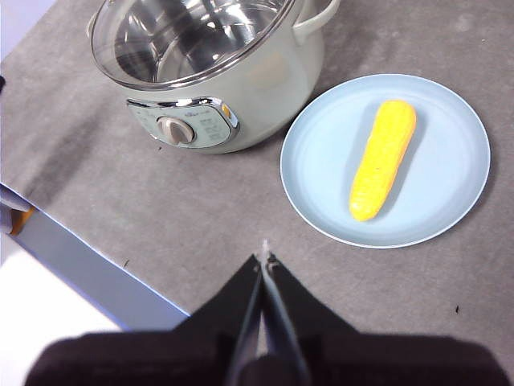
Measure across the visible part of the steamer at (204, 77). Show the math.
Physical span ≈ 22.5 cm
Opposite edges: (109, 77), (318, 77)
Span in the image = 318 − 109 = 209 px
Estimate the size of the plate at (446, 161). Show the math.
Physical span ≈ 19.8 cm
Opposite edges: (281, 161), (488, 161)
Span in the image = 488 − 281 = 207 px
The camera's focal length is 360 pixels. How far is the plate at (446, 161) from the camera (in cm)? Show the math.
Depth = focal length × physical span / span in the image = 360 × 19.8 / 207 = 34.4 cm
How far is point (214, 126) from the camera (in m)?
0.37
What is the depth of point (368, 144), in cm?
35.9
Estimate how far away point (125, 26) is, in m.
0.43
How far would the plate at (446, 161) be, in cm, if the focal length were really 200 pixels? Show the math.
Depth = focal length × physical span / span in the image = 200 × 19.8 / 207 = 19.1 cm
